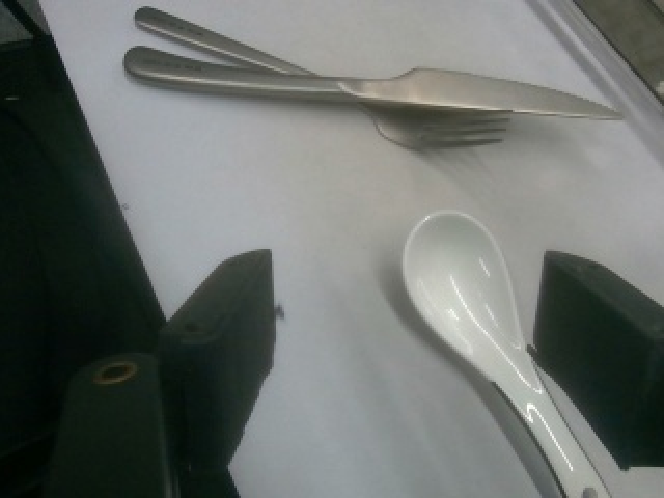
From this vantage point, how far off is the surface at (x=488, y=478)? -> approximately 16.4cm
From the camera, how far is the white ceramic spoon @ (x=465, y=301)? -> approximately 17.4cm
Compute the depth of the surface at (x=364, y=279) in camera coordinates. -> approximately 18.9cm
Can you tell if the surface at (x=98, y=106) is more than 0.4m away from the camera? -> no
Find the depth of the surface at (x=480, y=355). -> approximately 16.7cm
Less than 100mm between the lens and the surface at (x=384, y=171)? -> no
